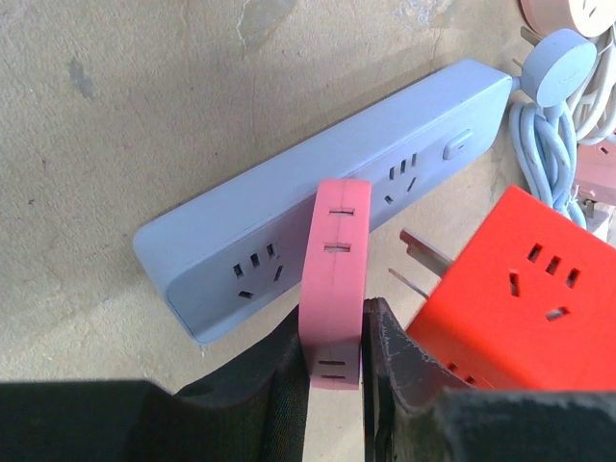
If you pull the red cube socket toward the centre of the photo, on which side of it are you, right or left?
left
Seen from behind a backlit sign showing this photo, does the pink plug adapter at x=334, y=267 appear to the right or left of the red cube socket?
right
